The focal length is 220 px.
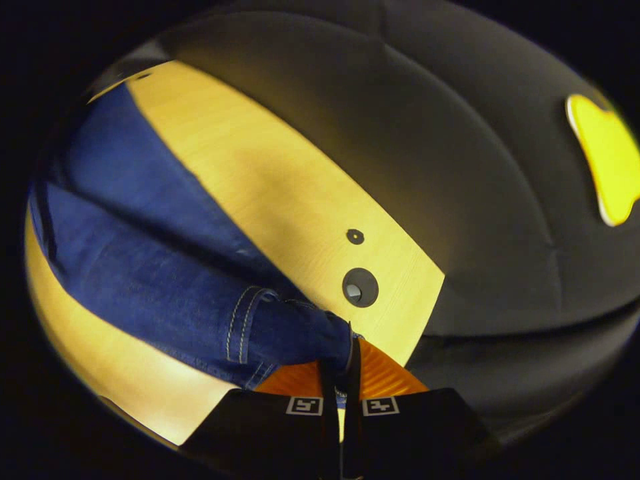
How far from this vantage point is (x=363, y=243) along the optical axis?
0.292 metres

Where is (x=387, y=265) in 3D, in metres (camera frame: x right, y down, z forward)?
(0.097, 0.041, 0.298)

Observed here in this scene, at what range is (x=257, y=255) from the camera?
0.735 feet

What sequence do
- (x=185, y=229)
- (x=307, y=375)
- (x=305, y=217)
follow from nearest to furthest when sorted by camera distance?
(x=307, y=375)
(x=185, y=229)
(x=305, y=217)

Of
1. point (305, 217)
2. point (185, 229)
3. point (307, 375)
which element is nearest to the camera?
point (307, 375)

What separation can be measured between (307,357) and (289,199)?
8.54 inches

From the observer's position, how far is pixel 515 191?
14.8 cm

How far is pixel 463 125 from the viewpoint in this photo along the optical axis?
0.137 metres

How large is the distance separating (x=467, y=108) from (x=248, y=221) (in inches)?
10.34

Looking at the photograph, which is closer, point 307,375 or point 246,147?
point 307,375

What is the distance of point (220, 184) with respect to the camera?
23.7 centimetres

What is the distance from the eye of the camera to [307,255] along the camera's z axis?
0.252 m

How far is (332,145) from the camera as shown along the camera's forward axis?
304 mm

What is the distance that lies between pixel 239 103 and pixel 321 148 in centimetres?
18.8

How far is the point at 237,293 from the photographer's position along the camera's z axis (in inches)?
4.58

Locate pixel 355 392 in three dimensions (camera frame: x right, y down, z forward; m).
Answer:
(0.013, 0.073, 0.068)

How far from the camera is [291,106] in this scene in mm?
279

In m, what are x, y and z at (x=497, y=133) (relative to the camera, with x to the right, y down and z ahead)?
(0.155, -0.112, 0.118)

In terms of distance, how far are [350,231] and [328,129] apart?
0.585 feet

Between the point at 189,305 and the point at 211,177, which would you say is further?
the point at 211,177

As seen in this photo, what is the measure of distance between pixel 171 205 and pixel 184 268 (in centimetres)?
12.5

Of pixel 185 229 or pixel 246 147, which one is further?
pixel 246 147

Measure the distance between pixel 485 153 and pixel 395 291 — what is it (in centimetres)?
23.6
